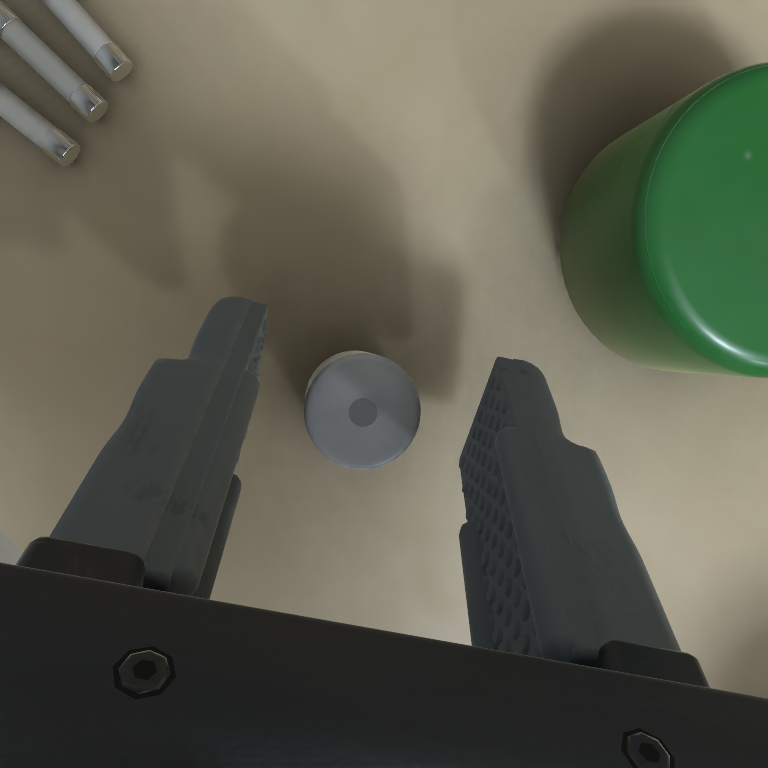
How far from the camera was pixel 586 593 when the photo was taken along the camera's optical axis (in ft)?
0.305

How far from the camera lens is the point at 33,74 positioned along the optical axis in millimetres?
170

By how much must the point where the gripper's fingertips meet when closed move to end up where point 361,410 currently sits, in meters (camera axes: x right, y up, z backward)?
(-0.002, -0.005, 0.001)

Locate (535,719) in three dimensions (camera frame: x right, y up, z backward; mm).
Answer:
(13, -29, -63)

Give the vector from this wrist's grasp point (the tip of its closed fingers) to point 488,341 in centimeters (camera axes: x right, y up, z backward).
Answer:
(3.0, 1.1, -3.1)

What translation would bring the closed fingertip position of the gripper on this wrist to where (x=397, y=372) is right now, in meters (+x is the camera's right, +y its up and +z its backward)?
(0.006, 0.003, 0.001)

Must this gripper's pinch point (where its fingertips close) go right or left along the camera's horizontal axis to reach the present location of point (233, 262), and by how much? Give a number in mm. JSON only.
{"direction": "left", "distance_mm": 34}

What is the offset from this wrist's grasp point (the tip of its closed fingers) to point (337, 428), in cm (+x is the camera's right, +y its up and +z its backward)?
(-0.7, -0.9, 0.1)

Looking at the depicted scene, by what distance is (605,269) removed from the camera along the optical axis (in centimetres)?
16.0

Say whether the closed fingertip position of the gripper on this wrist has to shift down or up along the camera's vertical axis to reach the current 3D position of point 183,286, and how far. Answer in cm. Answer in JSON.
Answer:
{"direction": "up", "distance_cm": 2.4}

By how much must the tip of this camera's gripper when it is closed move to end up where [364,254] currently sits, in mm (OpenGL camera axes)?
(-2, 33, -27)

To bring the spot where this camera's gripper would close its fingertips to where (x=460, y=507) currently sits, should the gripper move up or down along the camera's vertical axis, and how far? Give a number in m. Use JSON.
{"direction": "down", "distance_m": 0.032}

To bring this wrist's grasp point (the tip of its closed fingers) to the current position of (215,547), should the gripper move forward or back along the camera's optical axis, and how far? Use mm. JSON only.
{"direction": "back", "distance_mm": 38}

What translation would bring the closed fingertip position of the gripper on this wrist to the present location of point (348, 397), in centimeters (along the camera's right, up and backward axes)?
(-0.4, -0.2, 0.1)

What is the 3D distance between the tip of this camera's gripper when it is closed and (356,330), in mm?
31

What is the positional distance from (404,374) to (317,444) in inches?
0.93

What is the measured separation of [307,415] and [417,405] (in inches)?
0.92

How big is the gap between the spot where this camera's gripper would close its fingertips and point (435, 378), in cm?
3.5

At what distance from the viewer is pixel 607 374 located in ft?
0.618

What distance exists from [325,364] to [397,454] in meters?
0.026
